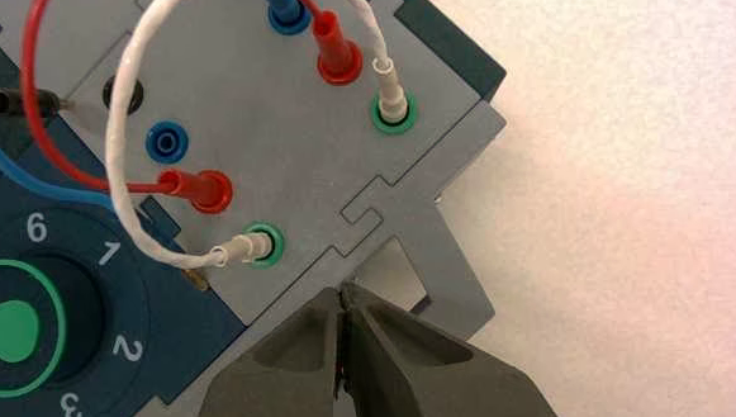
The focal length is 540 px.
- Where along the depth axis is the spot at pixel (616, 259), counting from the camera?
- ~23.9 centimetres
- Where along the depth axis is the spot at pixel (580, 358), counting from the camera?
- ~23.9 centimetres
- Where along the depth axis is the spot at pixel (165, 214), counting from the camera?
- ~16.8 centimetres
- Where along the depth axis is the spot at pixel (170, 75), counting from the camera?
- ~16.9 centimetres
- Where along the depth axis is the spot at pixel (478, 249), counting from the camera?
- ~24.4 centimetres
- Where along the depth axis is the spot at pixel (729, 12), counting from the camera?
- ~24.0 centimetres
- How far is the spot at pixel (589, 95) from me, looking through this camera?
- ~24.3 centimetres
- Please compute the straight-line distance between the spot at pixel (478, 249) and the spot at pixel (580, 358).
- ~6.2 centimetres
